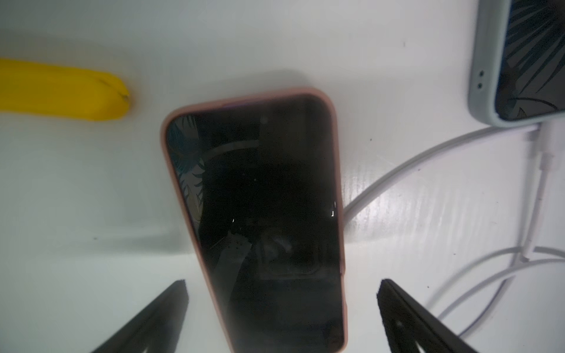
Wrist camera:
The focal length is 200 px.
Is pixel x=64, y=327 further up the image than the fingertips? no
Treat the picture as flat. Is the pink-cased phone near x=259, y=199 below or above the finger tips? above
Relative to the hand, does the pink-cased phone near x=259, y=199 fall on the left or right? left
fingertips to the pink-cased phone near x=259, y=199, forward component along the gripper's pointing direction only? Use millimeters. roughly 17 millimeters
